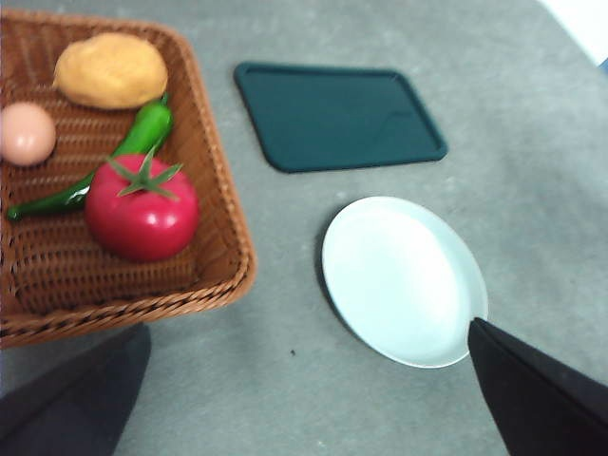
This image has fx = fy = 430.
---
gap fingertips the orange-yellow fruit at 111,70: 34.3 centimeters
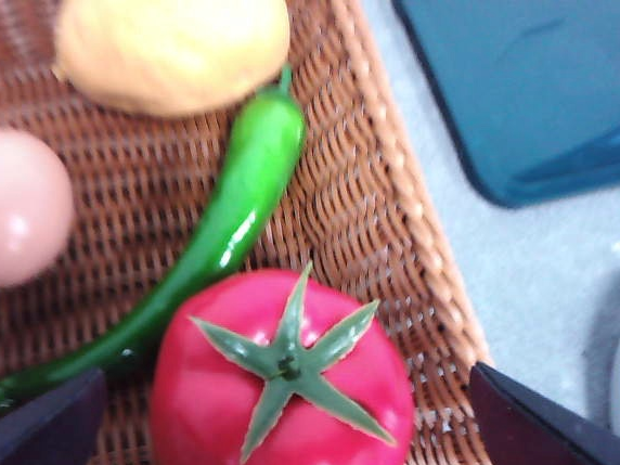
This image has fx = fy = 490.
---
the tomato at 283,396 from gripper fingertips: 0.9 centimeters
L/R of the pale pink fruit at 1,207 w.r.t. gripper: left
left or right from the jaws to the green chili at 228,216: left
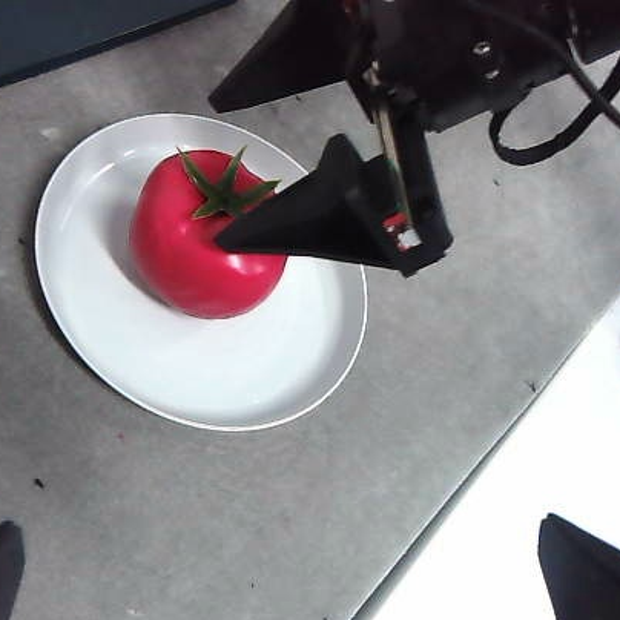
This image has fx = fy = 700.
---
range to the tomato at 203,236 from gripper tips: 22.7 centimeters
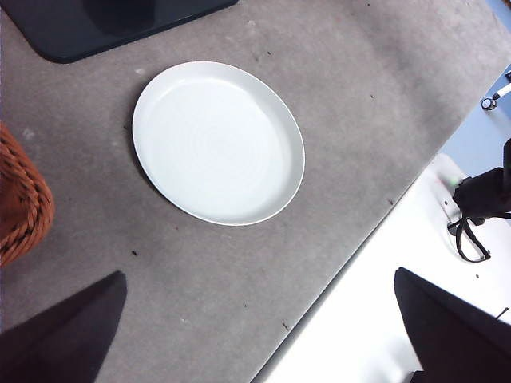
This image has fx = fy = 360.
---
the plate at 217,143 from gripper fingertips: 28.2 centimeters
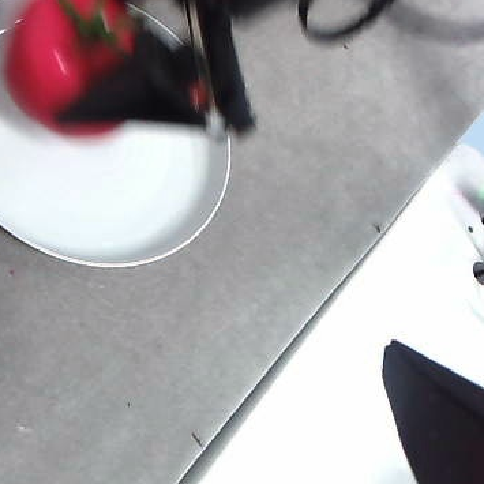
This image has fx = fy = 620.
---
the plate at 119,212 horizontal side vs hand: left
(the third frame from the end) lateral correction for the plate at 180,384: left 5.4 centimeters
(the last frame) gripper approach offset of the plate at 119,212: 25.1 centimeters
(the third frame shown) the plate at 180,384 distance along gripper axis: 23.0 centimeters
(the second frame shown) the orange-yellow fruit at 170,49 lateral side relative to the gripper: left
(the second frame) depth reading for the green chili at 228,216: 18.7 centimeters
